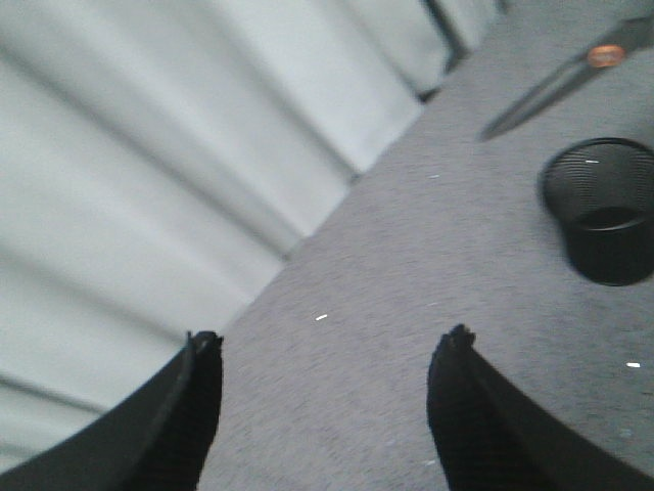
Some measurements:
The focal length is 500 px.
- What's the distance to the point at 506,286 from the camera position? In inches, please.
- About 19.1 inches
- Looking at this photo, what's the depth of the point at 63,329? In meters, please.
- About 0.503 meters
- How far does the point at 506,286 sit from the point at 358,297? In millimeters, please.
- About 158 millimeters
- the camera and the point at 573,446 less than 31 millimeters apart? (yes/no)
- No
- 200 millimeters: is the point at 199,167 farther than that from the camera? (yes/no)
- Yes
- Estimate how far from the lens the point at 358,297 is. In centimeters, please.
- About 56.1 centimeters
